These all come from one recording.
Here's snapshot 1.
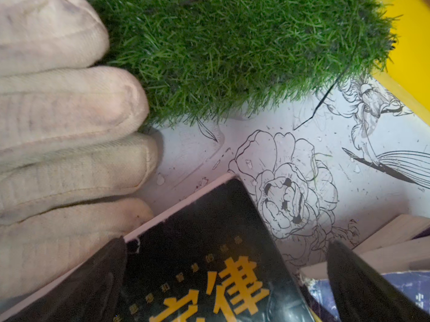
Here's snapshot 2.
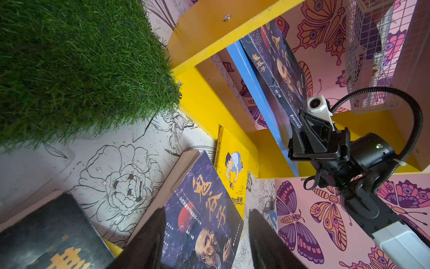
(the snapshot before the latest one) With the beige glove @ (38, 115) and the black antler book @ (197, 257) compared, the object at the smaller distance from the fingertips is the black antler book.
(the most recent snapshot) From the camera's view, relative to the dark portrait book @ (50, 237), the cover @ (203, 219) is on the right.
